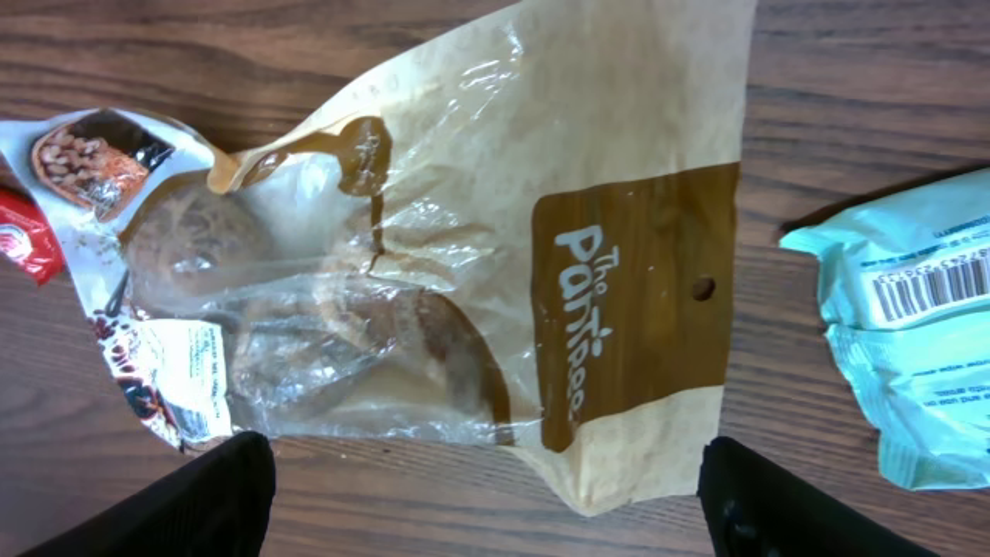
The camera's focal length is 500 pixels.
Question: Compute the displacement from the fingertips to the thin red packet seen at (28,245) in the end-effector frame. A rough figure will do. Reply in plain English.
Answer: Getting the fingertips onto the thin red packet seen at (28,245) requires moving 0.18 m to the left, 0.00 m up and 0.11 m forward.

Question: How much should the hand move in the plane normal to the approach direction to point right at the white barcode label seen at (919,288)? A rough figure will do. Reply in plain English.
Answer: Aligning the claw with the white barcode label seen at (919,288) in the gripper's own frame takes 0.10 m to the right and 0.02 m up.

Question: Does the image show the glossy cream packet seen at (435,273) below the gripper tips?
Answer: No.

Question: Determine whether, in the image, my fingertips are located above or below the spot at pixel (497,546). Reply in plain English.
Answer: In the image, the fingertips are above the spot at pixel (497,546).

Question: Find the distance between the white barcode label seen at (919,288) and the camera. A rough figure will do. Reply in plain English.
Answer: The distance between the lens and the white barcode label seen at (919,288) is 0.11 m.

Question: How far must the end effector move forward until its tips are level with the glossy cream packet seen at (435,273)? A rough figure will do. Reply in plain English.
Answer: For the fingertips to be even with the glossy cream packet seen at (435,273), the arm must advance 0.05 m.

